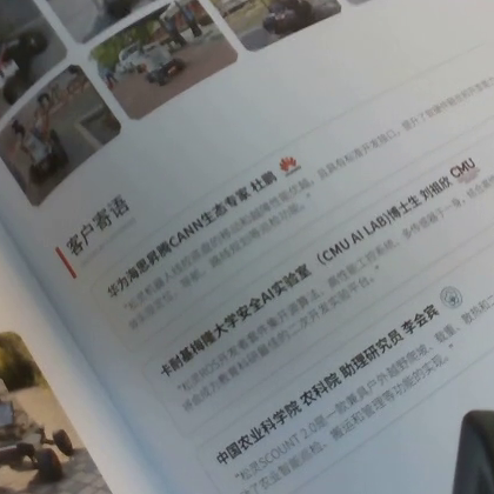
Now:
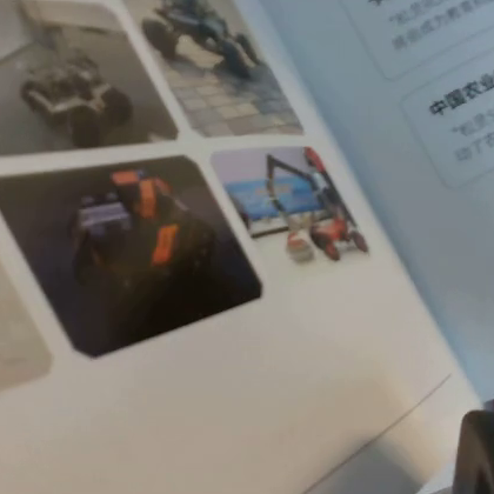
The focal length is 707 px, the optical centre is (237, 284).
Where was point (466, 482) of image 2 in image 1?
on the gripper
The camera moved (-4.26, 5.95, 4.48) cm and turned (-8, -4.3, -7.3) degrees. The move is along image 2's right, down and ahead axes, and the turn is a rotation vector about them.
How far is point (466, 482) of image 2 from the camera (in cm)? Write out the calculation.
Match in image 1: it moves with the camera, so can't triangulate
Depth: about 10.8 cm
